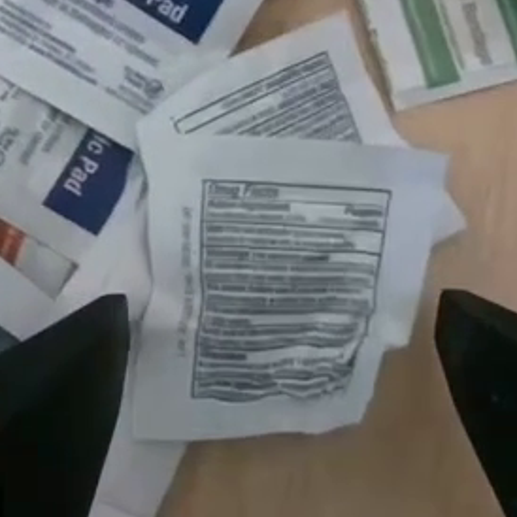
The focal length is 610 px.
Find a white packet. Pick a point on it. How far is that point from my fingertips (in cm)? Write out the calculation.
Where the fingertips would meet: at (282, 312), depth ≈ 10.9 cm
White packet: at (285, 287), depth ≈ 11.4 cm
Ahead = object depth - fingertip depth = 11.4 - 10.9 = 0.5 cm
Right of the fingertips ≈ 0.1 cm
Down from the fingertips ≈ -0.4 cm
Total distance = √(ahead² + right² + down²) = √(0.5² + 0.1² + (-0.4)²) = 0.6 cm
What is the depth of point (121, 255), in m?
0.11
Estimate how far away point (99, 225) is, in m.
0.12
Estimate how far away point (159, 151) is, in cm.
11.4
